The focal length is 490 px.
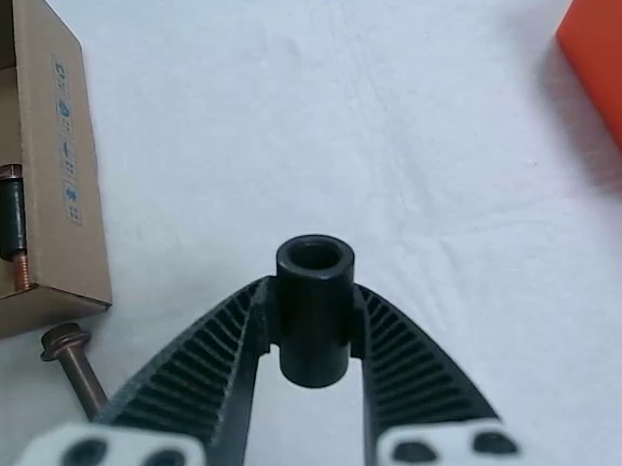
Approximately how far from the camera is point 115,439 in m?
0.075

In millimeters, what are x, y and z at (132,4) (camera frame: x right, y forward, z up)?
(-101, 278, 129)

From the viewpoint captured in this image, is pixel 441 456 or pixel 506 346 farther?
pixel 506 346

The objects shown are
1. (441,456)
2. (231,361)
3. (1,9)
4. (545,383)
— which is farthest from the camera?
(1,9)

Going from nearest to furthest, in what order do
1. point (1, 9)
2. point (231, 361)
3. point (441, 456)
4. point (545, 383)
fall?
point (441, 456)
point (231, 361)
point (545, 383)
point (1, 9)

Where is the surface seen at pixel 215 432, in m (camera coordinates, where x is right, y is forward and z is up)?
(-0.016, 0.083, -0.033)

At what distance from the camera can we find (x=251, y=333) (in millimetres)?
115

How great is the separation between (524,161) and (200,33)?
18.1cm

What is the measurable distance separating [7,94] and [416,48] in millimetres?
221

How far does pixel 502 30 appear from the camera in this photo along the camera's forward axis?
0.239 meters

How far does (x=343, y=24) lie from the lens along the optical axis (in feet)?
0.834

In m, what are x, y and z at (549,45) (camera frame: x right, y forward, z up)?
(0.116, 0.233, 0.092)

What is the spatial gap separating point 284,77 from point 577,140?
14.4cm

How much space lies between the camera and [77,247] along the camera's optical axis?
0.211 metres

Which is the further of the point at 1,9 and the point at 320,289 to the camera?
the point at 1,9

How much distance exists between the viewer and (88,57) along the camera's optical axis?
272mm

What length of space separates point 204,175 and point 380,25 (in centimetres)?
12.0

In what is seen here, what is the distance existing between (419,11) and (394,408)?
0.223 m

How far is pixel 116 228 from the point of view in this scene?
0.240 metres

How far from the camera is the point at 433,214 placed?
21.8cm

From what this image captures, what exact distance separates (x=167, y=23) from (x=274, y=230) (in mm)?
137

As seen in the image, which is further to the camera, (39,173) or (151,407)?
(39,173)

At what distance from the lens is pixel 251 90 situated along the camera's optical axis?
0.251 m
